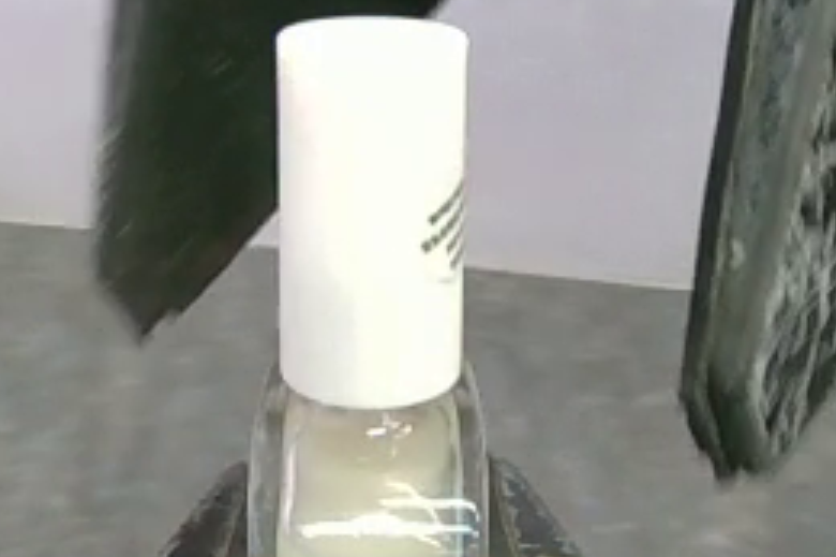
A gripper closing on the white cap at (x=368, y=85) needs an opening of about 15 mm.
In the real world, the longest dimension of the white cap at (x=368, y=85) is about 33 mm.
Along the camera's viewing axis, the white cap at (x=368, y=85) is 100 mm out.
